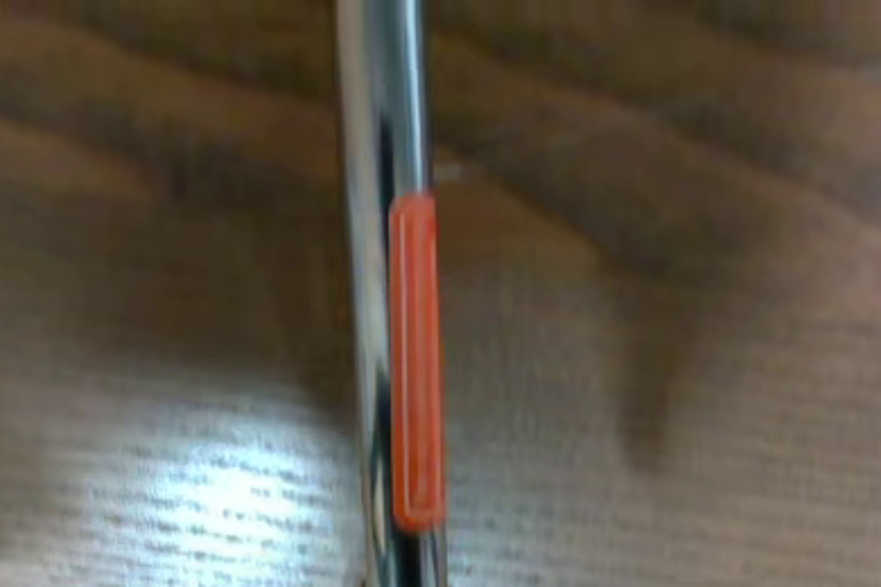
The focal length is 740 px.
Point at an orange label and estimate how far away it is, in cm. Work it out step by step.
Position in the image: (419, 491)
Edge pixels: (413, 195), (419, 529)
Size in pixels = √((419 - 413)² + (529 - 195)²) = 334 px
Real size ≈ 3.8 cm
Depth = focal length × real size / size in pixels = 740 × 3.8 / 334 = 8.4 cm
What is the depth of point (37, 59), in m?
0.09
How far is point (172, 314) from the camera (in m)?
0.10
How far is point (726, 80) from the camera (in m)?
0.10
